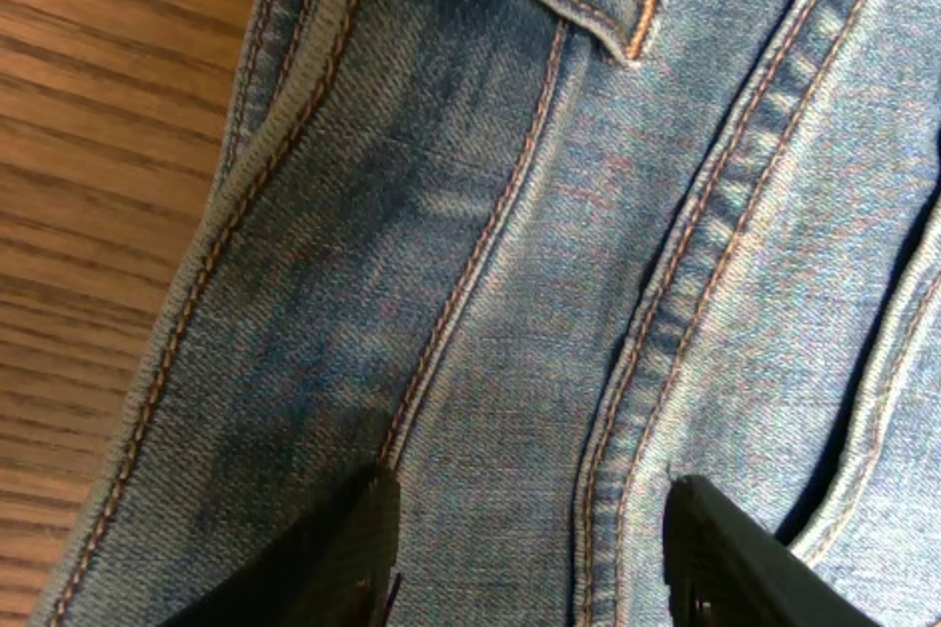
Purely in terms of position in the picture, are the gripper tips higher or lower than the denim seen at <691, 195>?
lower
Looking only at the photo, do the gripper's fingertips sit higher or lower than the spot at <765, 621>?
higher
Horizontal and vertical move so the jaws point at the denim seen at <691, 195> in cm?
right: 3.2 / up: 2.8
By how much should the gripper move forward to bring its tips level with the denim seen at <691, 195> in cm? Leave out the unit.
5.3
